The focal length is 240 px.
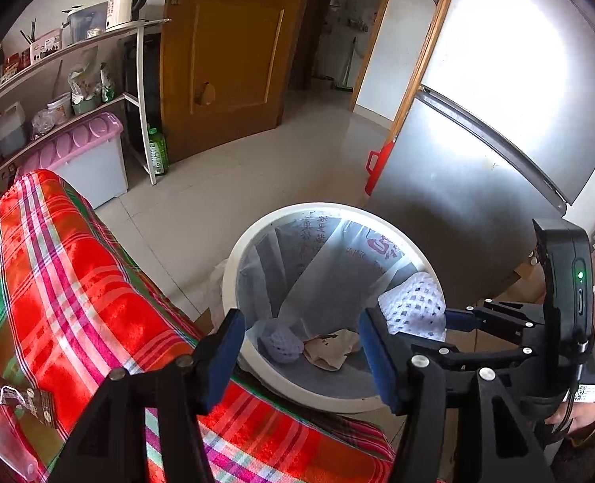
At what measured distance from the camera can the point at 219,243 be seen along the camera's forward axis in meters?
0.824

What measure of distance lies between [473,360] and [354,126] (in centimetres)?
207.8

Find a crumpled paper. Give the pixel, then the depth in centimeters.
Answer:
(328, 352), 34.0 centimeters

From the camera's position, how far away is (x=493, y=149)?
0.377 metres

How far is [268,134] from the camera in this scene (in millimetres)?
1419

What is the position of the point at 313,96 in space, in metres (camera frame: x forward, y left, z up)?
(2.274, -0.165, 1.554)

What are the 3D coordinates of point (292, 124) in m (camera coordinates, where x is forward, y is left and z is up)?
(1.594, 0.040, 0.829)

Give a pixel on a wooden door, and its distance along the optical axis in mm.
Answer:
(225, 57), 867 mm

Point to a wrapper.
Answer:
(23, 405)

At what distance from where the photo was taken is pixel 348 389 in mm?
209

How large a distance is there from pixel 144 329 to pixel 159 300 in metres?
0.106

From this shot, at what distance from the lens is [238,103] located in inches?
44.35

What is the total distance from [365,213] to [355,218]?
0.048 ft

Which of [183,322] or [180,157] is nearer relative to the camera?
[183,322]

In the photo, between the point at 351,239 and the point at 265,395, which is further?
the point at 351,239

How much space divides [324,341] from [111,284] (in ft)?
1.014

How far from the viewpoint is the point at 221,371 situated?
0.257 feet

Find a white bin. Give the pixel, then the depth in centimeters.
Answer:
[265, 231], 26.6 centimeters

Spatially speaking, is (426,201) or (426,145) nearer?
(426,145)

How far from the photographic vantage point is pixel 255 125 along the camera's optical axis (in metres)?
1.327

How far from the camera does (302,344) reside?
1.054 feet

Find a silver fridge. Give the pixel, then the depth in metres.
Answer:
[483, 168], 0.417 metres
